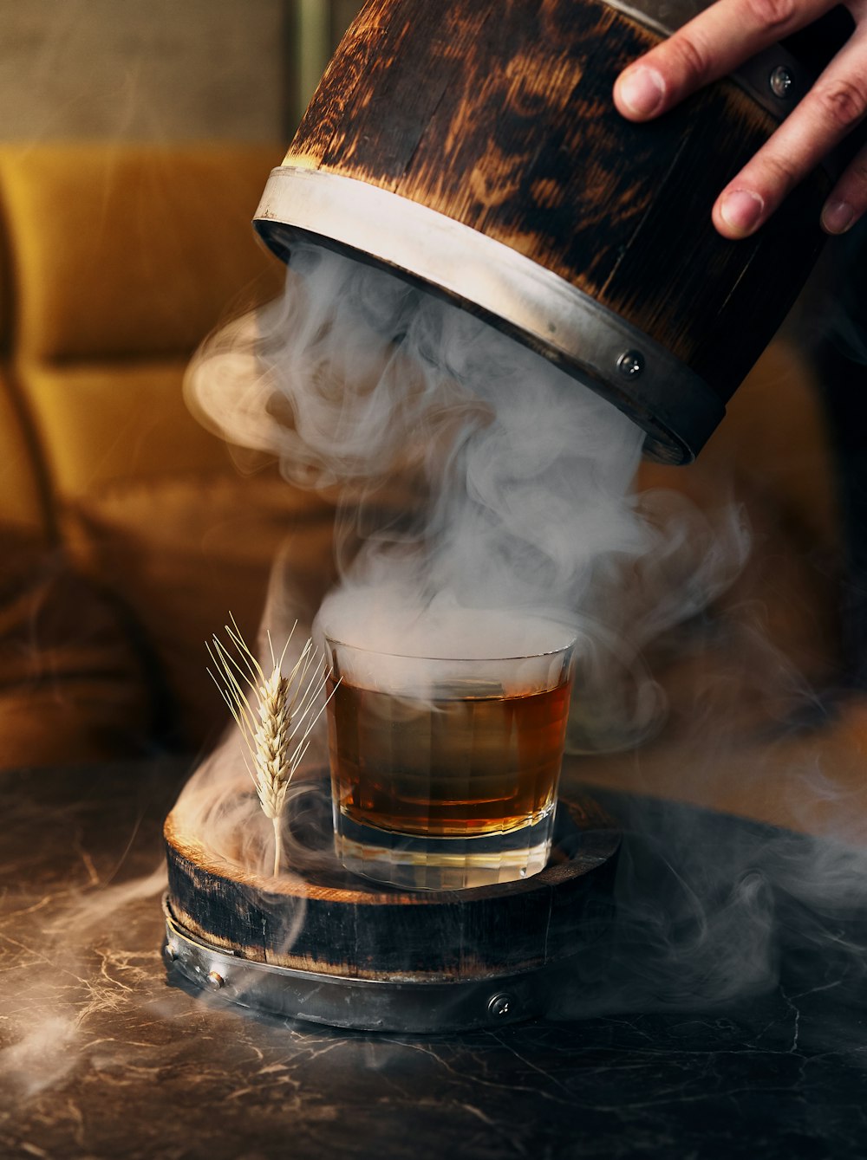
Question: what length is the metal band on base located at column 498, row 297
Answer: Best guess, 16.0 centimetres.

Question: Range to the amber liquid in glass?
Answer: 66.4 centimetres.

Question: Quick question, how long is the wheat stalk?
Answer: My estimate is 9.8 centimetres.

